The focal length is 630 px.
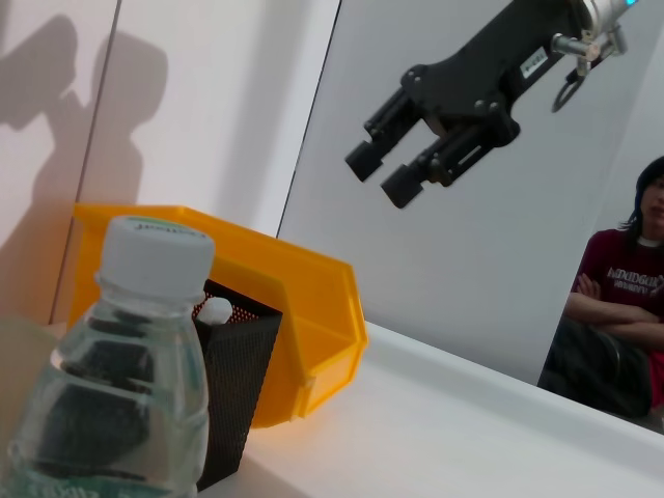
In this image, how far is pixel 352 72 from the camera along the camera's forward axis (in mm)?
840

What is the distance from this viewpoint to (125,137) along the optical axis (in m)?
0.549

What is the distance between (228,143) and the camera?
0.701 m

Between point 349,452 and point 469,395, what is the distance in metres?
0.243

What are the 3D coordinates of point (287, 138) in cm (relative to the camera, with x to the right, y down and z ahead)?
(-4.8, -14.8, 82.4)

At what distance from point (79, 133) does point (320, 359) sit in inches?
10.38

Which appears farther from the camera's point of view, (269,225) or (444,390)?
(269,225)

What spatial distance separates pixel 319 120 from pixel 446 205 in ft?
0.681

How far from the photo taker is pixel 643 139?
6.226 feet

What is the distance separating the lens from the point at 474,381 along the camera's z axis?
0.726m

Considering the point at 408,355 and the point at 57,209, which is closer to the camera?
the point at 57,209

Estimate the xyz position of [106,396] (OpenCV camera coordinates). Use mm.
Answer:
(-63, 42, 184)

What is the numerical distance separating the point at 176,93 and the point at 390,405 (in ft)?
1.153

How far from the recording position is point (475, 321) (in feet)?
2.742

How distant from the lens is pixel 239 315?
0.400 metres

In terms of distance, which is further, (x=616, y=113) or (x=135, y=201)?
(x=616, y=113)

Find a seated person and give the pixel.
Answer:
(623, 302)

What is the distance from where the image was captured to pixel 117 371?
0.185m
